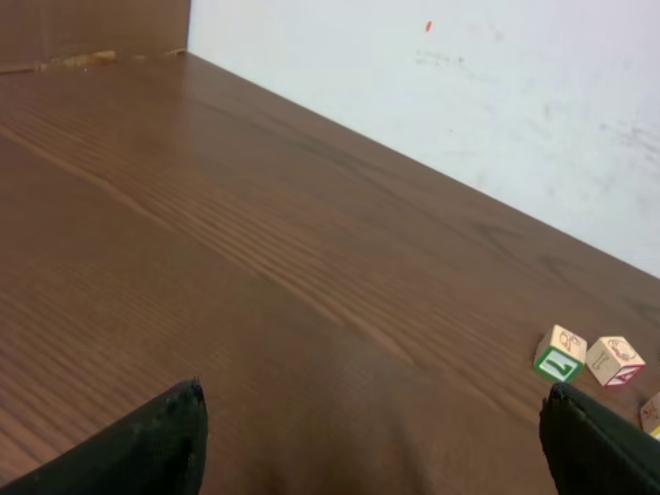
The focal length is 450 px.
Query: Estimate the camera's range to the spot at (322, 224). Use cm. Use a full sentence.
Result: The estimated depth of the spot at (322, 224) from the camera is 43.9 centimetres.
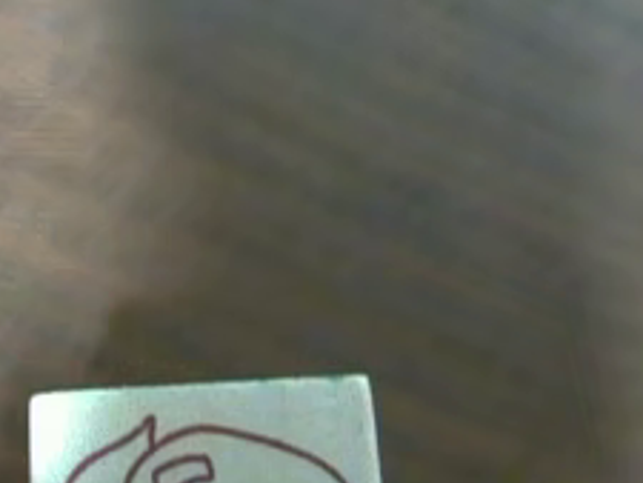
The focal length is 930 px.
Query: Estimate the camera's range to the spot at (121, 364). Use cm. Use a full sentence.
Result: The estimated depth of the spot at (121, 364) from the camera is 10.9 centimetres.
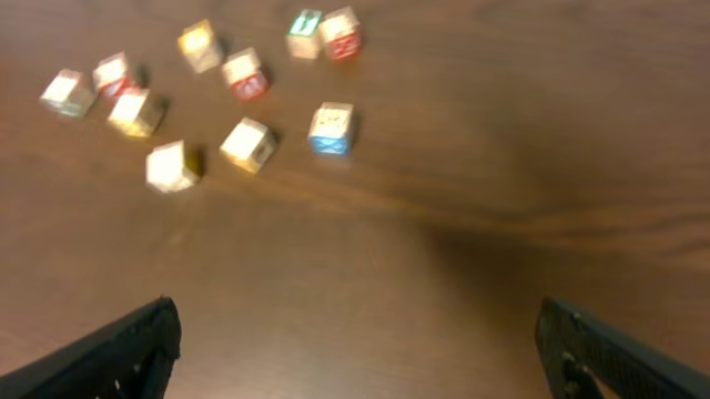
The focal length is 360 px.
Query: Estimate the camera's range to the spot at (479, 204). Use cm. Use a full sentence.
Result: The estimated depth of the spot at (479, 204) from the camera is 30.5 centimetres.
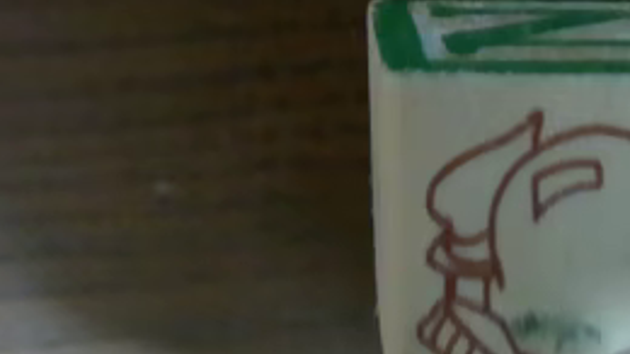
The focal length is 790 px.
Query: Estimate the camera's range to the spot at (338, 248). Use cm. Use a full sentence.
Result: The estimated depth of the spot at (338, 248) from the camera is 9.0 centimetres.
